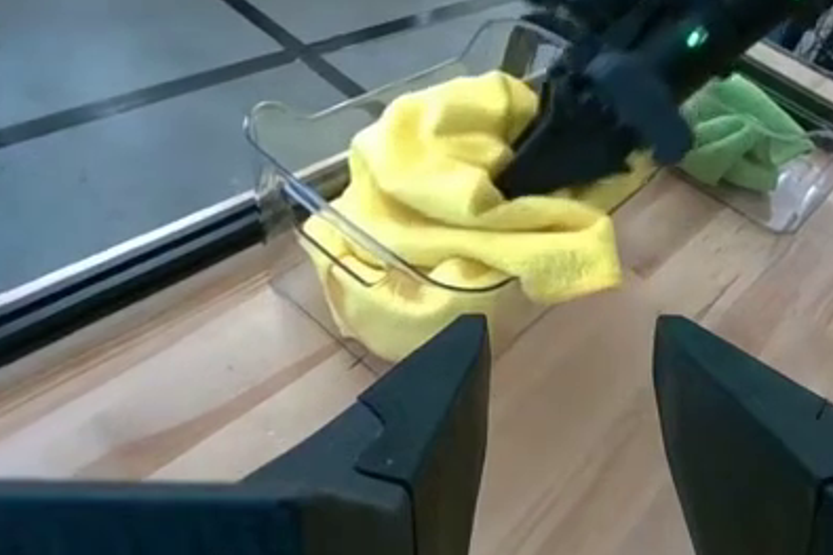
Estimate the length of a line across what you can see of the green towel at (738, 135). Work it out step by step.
Physical span ≈ 9.4 cm
Endpoints: (696, 178), (773, 101)
Span in pixels = √((773 − 696)² + (178 − 101)²) = 109 px
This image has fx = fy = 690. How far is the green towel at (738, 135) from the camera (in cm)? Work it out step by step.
Depth = focal length × physical span ÷ span in pixels = 690 × 9.4 ÷ 109 = 59.5 cm
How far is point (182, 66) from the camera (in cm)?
203.1
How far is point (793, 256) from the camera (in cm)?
56.0
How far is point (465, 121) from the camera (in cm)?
36.4
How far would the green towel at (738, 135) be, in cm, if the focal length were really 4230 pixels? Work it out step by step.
Depth = focal length × physical span ÷ span in pixels = 4230 × 9.4 ÷ 109 = 364.8 cm
